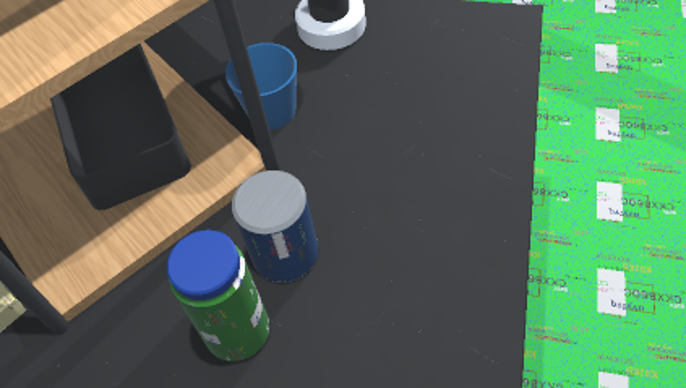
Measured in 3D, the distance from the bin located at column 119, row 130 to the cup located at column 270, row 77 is 0.202 metres.
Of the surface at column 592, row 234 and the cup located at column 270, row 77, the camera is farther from the surface at column 592, row 234.
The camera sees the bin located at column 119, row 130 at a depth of 0.881 metres.
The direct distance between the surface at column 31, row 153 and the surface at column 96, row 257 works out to 0.193 metres.
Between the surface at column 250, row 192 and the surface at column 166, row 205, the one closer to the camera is the surface at column 250, row 192.
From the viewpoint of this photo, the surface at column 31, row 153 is 0.877 metres away.
